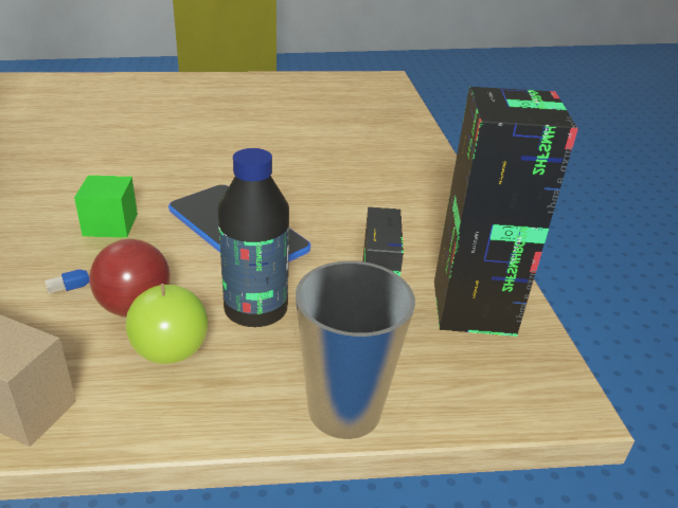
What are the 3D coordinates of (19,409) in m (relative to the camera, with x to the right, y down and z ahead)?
(-0.209, 0.102, 0.409)

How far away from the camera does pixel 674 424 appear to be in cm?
133.6

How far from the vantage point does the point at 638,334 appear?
1.559 m

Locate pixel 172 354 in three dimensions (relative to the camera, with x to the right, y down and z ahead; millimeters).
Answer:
(-125, 75, 475)

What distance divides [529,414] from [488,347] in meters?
0.072

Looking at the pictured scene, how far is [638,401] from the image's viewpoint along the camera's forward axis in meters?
1.382

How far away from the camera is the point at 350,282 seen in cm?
45.0

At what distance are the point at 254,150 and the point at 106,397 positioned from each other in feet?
0.713

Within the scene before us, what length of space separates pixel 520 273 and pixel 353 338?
0.193m

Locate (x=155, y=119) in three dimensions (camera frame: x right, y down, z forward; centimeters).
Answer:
(-25.7, -18.9, 88.5)

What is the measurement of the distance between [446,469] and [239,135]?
541 mm

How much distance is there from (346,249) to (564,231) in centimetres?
143.5

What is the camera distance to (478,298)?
533 mm

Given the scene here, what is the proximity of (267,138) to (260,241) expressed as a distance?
15.26 inches

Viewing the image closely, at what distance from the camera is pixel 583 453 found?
475mm

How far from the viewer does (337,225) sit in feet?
2.241

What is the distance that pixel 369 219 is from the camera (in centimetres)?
52.6

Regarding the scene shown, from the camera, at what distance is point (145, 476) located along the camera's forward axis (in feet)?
1.412
